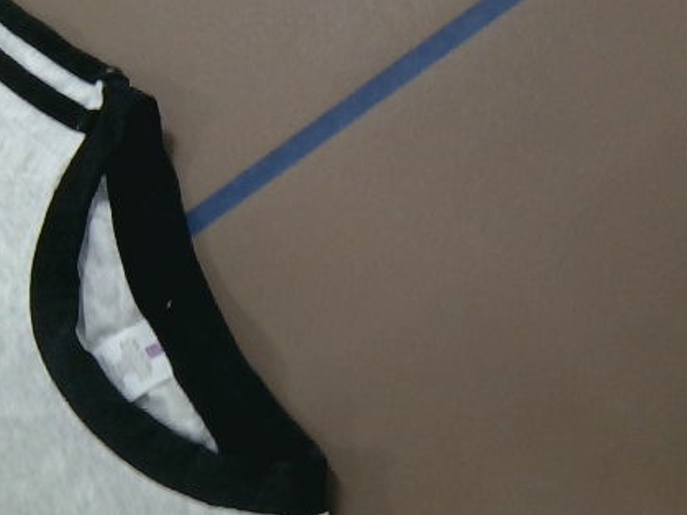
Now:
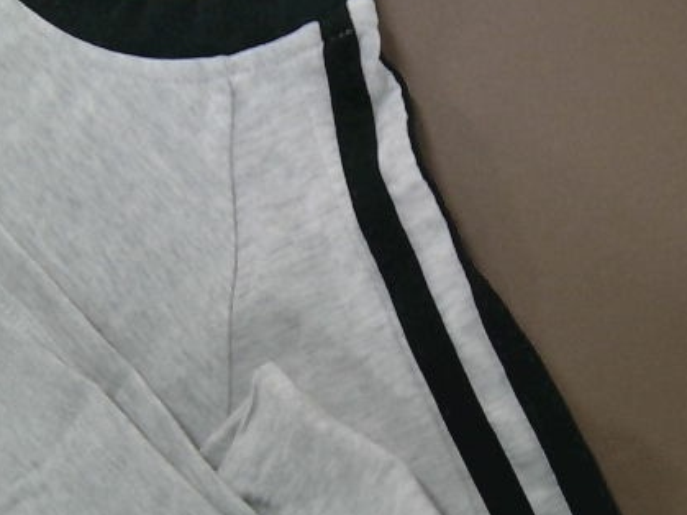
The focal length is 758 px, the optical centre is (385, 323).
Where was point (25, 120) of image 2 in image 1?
[34, 483]
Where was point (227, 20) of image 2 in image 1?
[216, 476]
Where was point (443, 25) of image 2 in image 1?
out of view
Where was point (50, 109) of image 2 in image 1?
[56, 483]
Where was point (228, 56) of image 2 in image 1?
[209, 505]
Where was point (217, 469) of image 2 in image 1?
out of view
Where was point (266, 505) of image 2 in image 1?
out of view
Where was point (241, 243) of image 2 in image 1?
out of view
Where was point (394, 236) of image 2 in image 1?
out of view
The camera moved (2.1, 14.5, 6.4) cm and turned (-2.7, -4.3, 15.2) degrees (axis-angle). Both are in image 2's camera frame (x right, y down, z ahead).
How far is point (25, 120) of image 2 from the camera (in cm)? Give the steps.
Match in image 1: (34, 483)
Lens distortion: small
With the camera's turn undone = (34, 483) rotated by (2.7, 4.3, -15.2) degrees = (150, 518)
Disparity in y = 518 - 120 = 398 px
Pixels from centre = 518 - 323 = 195 px
Depth = (focal length · move down - pixels from centre · move ahead) / disparity = (758 · 14.5 - 195 · 6.4) / 398 = (10991 - 1248) / 398 = 9743 / 398 = 24.5 cm
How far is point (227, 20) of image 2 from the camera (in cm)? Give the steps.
Match in image 1: (216, 476)
Lens distortion: small
With the camera's turn undone = (216, 476) rotated by (2.7, 4.3, -15.2) degrees = (316, 469)
Disparity in y = 469 - 20 = 449 px
Pixels from centre = 469 - 323 = 146 px
Depth = (focal length · move down - pixels from centre · move ahead) / disparity = (758 · 14.5 - 146 · 6.4) / 449 = (10991 - 934.4) / 449 = 10056.6 / 449 = 22.4 cm
